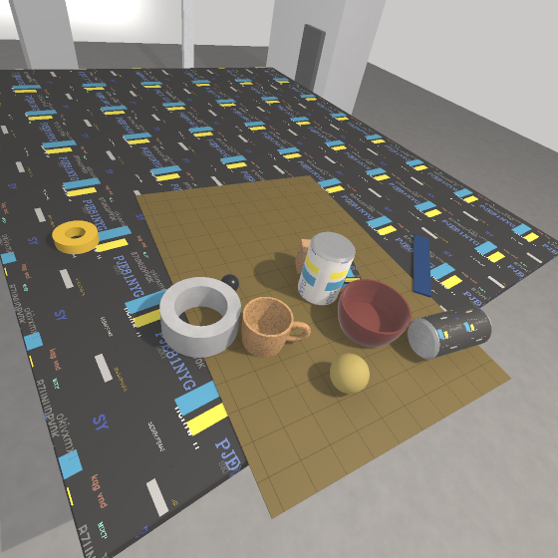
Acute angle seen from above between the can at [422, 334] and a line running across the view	22 deg
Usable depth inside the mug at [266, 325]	5.4 centimeters
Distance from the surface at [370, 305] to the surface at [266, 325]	19.6 centimeters
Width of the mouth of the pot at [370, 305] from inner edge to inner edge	10.9 centimeters
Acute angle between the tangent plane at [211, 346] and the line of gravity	0 deg
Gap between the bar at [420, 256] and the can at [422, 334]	6.4 centimeters
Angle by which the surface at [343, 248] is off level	0 deg
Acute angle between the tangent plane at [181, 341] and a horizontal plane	90 deg
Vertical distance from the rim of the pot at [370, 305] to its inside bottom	4.6 centimeters
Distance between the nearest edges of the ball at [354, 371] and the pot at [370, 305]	4.2 centimeters
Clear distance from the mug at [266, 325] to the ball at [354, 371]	5.1 centimeters
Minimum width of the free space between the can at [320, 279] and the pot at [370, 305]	0.8 centimeters
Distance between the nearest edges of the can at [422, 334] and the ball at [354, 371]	11.5 centimeters
